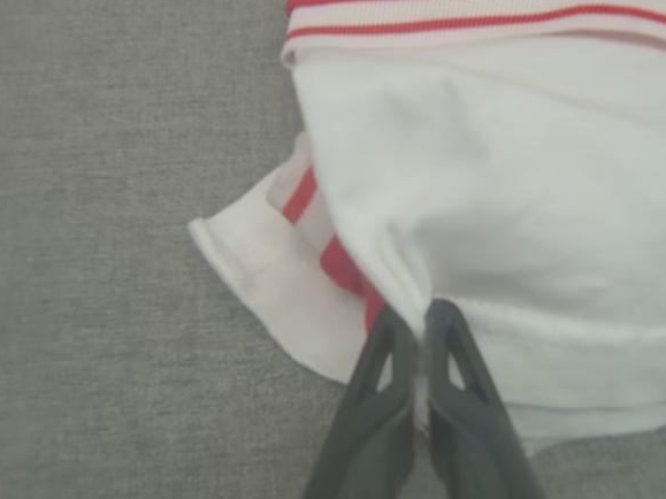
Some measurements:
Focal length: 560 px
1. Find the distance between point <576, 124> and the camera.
About 9.8 centimetres
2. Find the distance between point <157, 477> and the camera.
About 12.1 centimetres
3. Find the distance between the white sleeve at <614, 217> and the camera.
About 9.3 centimetres
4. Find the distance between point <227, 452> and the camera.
About 12.1 centimetres
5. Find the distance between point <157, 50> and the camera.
About 16.8 centimetres
